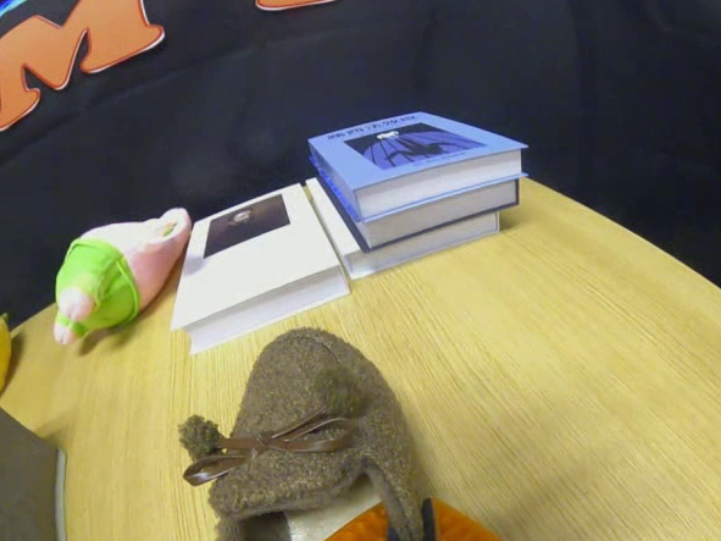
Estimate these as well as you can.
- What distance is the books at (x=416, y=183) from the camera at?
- 32.2 cm
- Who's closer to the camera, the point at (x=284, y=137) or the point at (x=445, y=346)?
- the point at (x=445, y=346)
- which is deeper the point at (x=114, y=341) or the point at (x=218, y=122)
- the point at (x=218, y=122)
